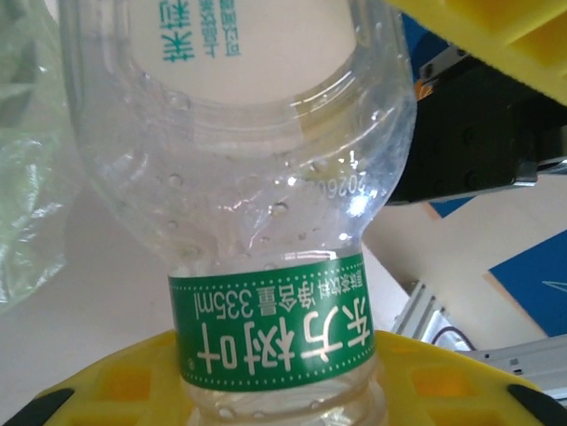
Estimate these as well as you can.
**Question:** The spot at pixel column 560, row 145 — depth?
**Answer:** around 0.103 meters

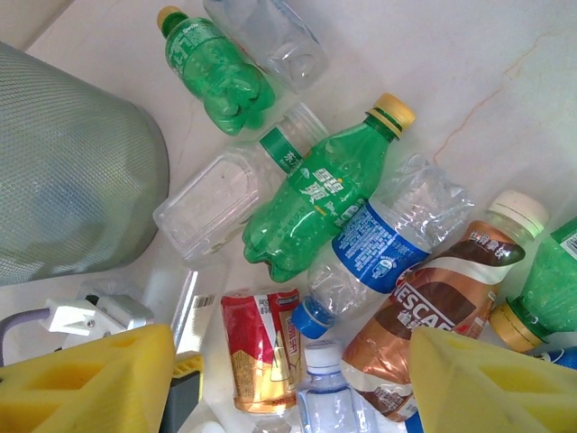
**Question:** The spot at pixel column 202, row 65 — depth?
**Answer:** around 0.309 meters

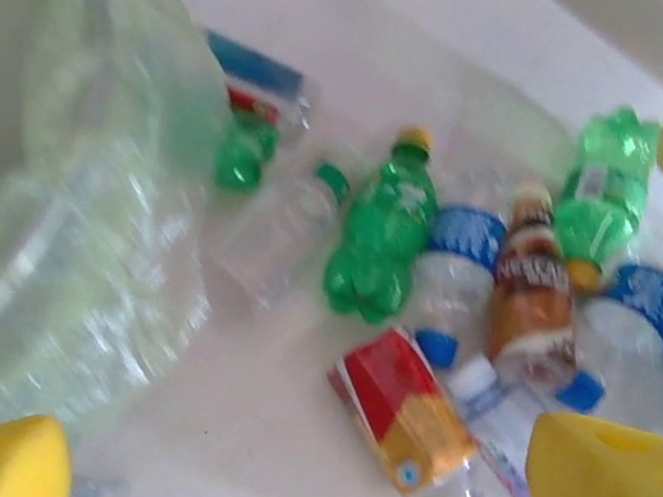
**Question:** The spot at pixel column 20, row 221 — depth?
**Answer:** around 0.134 meters

